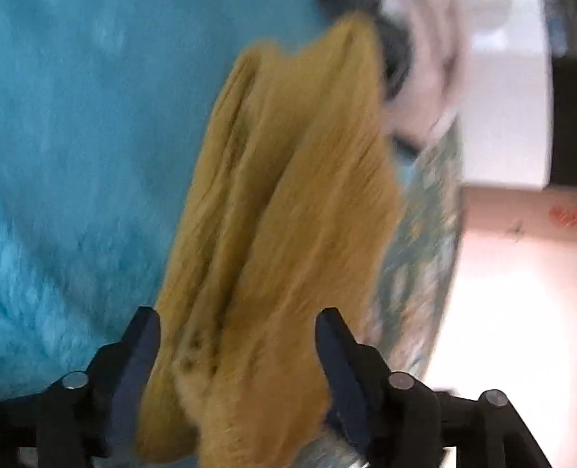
Query: What's the distance between point 84,395 and point 146,107 (centimetres)? No need to be exact. Answer in a sentence.
Result: The 3D distance between point 84,395 and point 146,107 comes to 14 cm.
Query: What's the distance between the teal blanket at pixel 5,82 and point 363,374 (centimetres)? No need to be exact. Answer in a sentence.
Result: The 3D distance between the teal blanket at pixel 5,82 and point 363,374 comes to 16 cm.
Query: What's the distance between point 204,366 and point 36,129 (centimetres)? No need to be exact. Answer in a sentence.
Result: The 3D distance between point 204,366 and point 36,129 comes to 13 cm.
